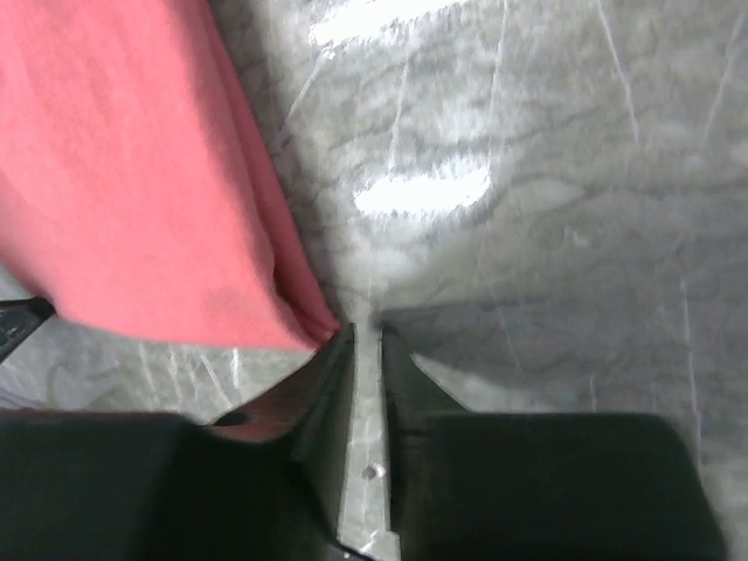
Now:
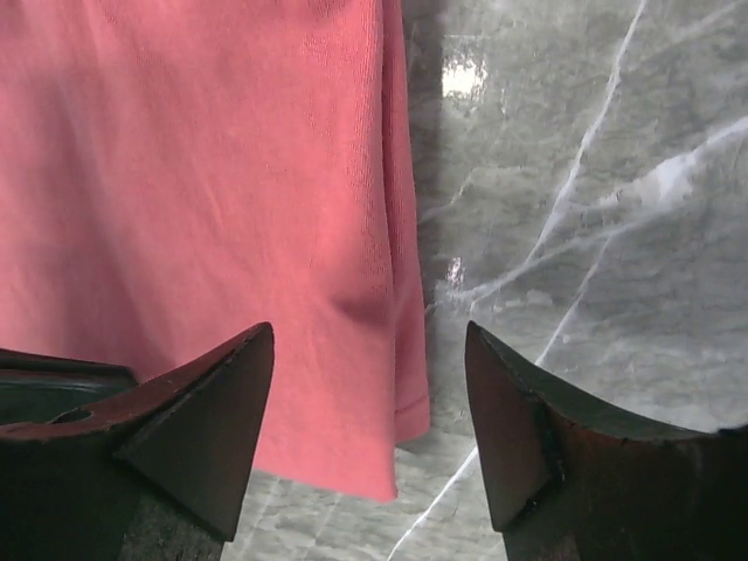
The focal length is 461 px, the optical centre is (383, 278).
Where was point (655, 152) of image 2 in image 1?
out of view
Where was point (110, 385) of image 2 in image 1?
moved
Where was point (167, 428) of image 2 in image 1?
on the gripper
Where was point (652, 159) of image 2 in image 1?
out of view
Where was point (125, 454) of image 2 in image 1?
on the gripper
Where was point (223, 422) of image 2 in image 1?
on the gripper
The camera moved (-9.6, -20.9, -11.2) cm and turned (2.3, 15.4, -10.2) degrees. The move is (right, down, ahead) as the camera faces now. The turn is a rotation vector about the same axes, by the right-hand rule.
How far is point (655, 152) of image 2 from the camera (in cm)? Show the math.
Same point in image 1: out of view, so can't triangulate
Depth by eye ≈ 13.8 cm
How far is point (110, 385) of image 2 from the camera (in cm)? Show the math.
Same point in image 1: it moved, so can't triangulate
Depth by eye ≈ 17.6 cm
